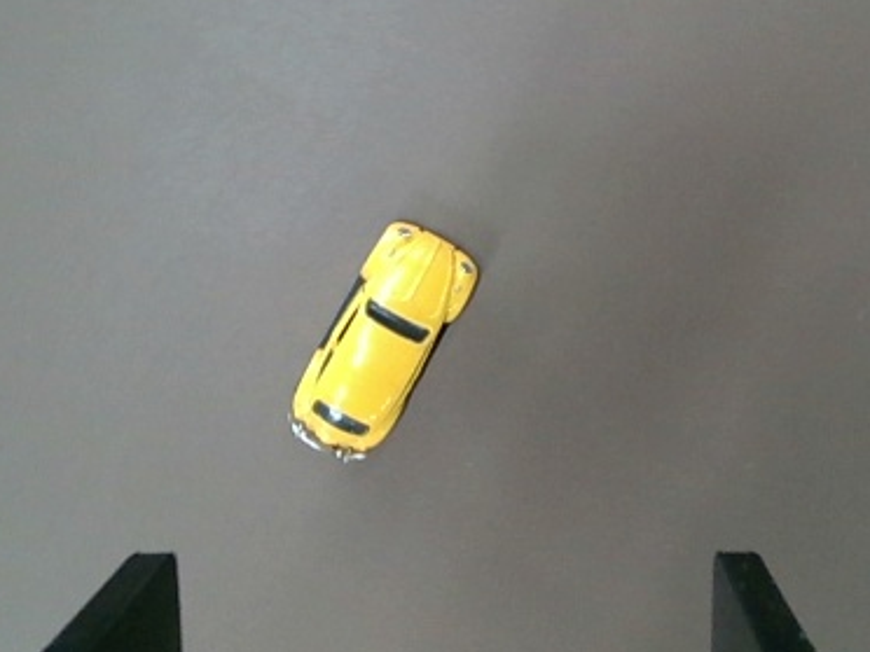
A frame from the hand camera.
Guess the length of the car at x=382, y=342. I need it in centimetres. A rough figure will do. Number only. 11
I'm about to grab the car at x=382, y=342. How wide is it, in centimetres? A rough figure will do. Number only. 4
From where this photo was taken, how far away is the car at x=382, y=342, in centimetres? A rough figure will do. Number only. 39
